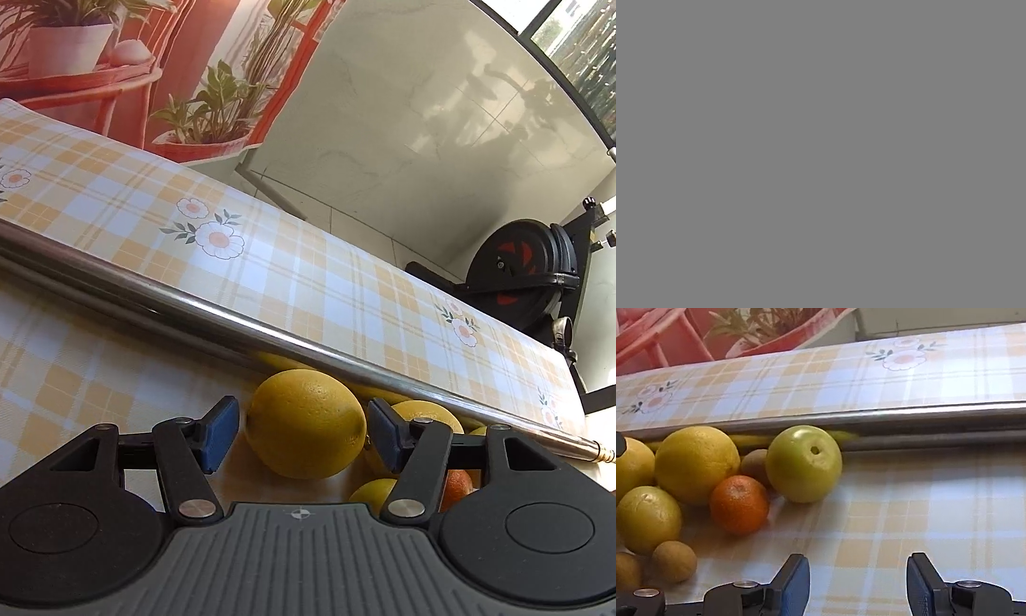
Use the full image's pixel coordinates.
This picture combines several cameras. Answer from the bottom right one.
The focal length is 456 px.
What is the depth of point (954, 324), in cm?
137.9
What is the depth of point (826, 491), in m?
0.273
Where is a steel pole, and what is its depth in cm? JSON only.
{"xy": [1001, 419], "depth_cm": 27.0}
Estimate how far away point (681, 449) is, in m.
0.281
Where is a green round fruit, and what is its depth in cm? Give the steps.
Location: (804, 464)
Endpoints: (774, 491), (829, 433)
Span in the image = sqrt((829 - 774)^2 + (491 - 433)^2) = 80 px
True span ≈ 4.8 cm
Distance = focal length * true span / span in the image = 456 * 4.8 / 80 = 27.4 cm
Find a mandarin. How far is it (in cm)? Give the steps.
Location: (739, 513)
Endpoints: (733, 535), (744, 475)
Span in the image = sqrt((744 - 733)^2 + (535 - 475)^2) = 61 px
True span ≈ 3.7 cm
Distance = focal length * true span / span in the image = 456 * 3.7 / 61 = 27.7 cm
